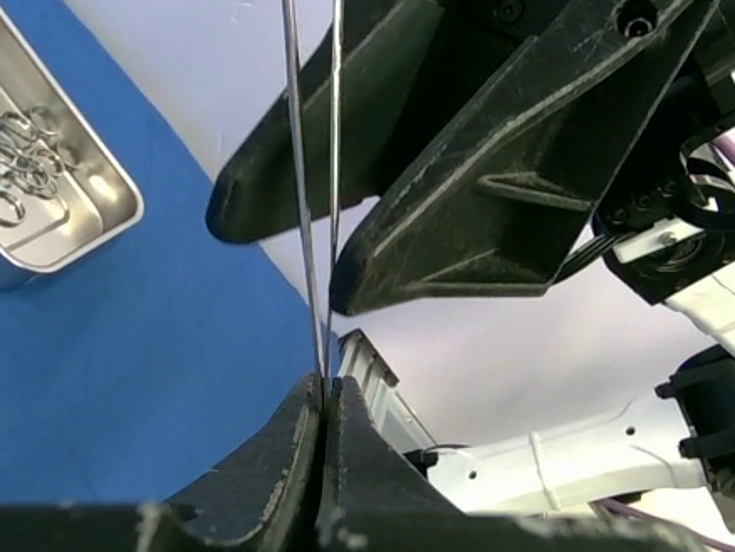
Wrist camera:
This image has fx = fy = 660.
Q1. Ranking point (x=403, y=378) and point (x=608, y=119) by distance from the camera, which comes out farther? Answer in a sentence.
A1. When point (x=403, y=378) and point (x=608, y=119) are compared by camera distance, the farther is point (x=403, y=378).

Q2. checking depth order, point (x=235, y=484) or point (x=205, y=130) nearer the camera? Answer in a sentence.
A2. Comparing point (x=235, y=484) with point (x=205, y=130), the nearer to the camera is point (x=235, y=484).

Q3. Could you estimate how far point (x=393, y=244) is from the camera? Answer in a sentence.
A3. Judging by eye, point (x=393, y=244) is 4.7 in from the camera.

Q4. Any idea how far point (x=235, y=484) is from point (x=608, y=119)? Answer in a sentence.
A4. A straight line from point (x=235, y=484) to point (x=608, y=119) would be 4.6 in long.

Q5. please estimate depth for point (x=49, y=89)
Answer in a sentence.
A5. Seen from the camera, point (x=49, y=89) lies at a depth of 21.0 in.

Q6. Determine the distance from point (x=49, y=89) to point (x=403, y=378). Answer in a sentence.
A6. The segment joining point (x=49, y=89) and point (x=403, y=378) has a length of 21.0 in.

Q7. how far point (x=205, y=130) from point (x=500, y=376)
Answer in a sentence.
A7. From point (x=205, y=130) to point (x=500, y=376) it is 18.3 in.

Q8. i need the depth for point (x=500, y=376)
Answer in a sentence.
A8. The range from the camera to point (x=500, y=376) is 32.8 in.

